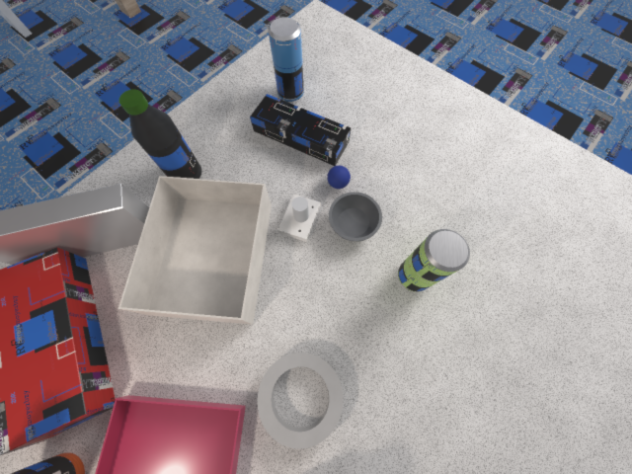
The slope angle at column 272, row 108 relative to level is 0 deg.
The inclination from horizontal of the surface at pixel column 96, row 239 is 90 deg.
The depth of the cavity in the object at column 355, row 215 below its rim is 0.025 metres.
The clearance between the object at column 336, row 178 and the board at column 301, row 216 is 0.035 metres.
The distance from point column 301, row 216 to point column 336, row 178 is 0.089 metres.
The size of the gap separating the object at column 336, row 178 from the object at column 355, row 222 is 0.020 metres.
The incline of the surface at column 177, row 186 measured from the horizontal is 90 deg.
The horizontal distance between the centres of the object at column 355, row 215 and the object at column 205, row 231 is 0.236 metres.
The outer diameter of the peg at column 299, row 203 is 0.025 metres.
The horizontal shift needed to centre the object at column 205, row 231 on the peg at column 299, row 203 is 0.157 metres.
